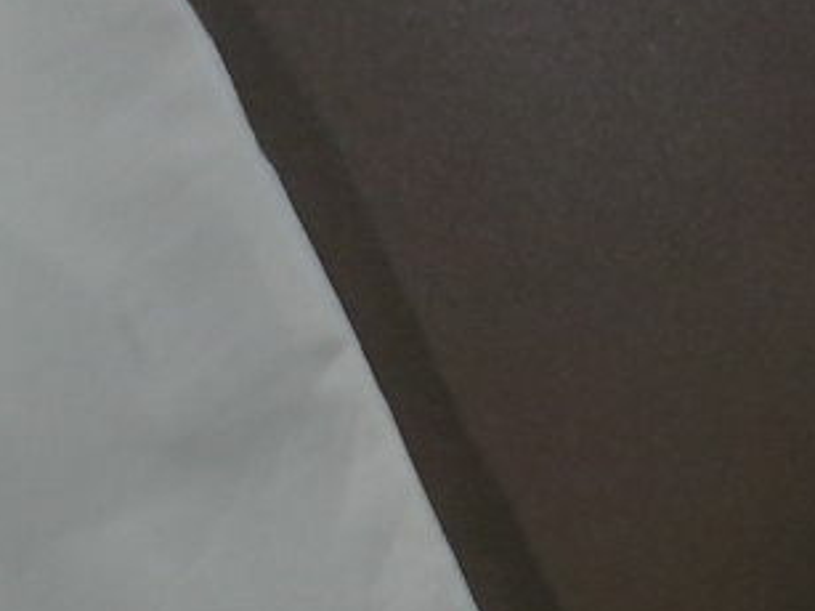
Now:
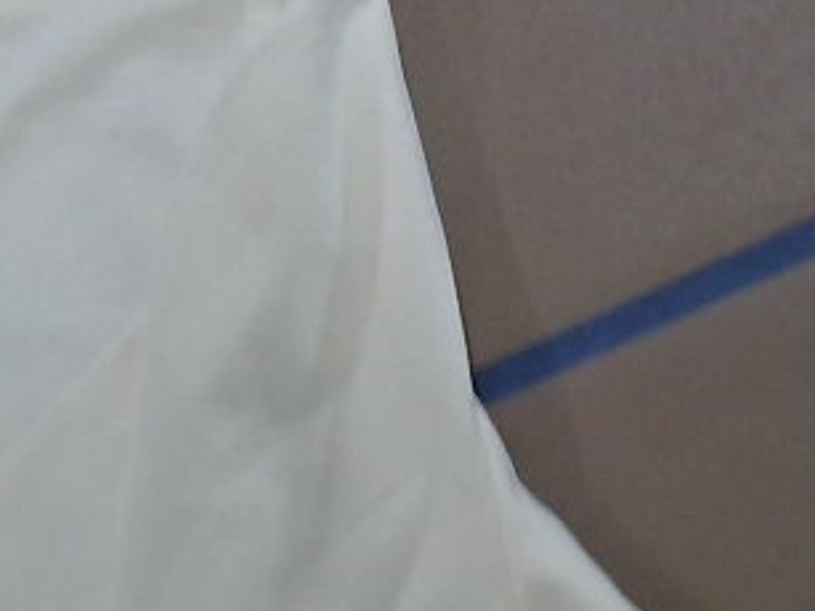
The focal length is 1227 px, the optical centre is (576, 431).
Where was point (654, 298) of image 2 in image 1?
out of view
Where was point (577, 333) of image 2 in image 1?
out of view
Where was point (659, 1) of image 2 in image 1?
out of view
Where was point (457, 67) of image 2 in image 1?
out of view
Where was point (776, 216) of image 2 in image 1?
out of view
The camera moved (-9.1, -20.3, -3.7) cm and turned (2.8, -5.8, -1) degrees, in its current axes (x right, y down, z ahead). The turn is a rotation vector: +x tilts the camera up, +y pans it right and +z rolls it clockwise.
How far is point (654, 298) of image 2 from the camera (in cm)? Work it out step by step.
In image 1: out of view, so can't triangulate
Depth by eye ≈ 30.4 cm
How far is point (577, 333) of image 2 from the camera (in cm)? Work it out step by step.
In image 1: out of view, so can't triangulate
Depth by eye ≈ 30.5 cm
